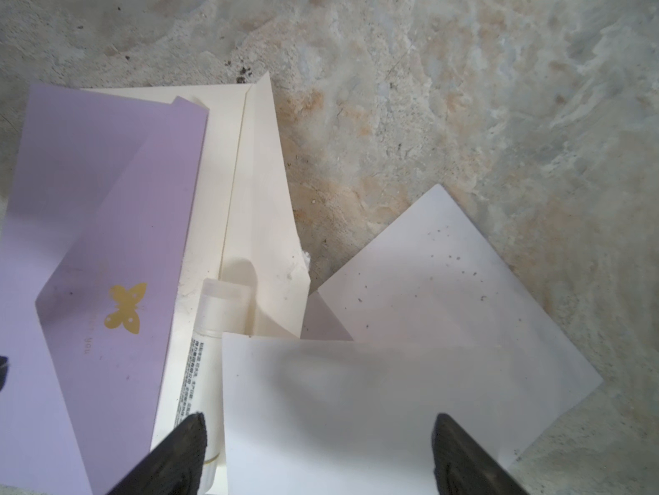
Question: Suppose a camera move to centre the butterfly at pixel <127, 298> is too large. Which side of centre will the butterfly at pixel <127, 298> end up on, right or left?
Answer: right

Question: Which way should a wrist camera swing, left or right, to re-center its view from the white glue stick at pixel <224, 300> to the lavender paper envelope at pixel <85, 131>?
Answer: left

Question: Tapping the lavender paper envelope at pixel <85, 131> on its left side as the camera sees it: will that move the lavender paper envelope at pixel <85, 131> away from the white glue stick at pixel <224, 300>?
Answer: no

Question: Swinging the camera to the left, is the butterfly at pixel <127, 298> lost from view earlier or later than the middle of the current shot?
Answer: later

